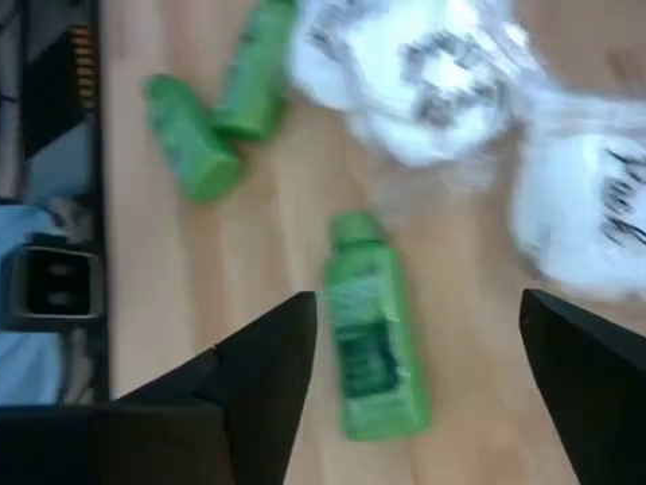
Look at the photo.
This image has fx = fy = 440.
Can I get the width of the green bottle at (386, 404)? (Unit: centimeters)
The green bottle at (386, 404) measures 3.2 cm across.
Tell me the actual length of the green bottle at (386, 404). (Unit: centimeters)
Along its longest axis, the green bottle at (386, 404) measures 9.4 cm.
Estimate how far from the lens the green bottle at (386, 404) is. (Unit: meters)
The green bottle at (386, 404) sits 0.170 m from the camera.
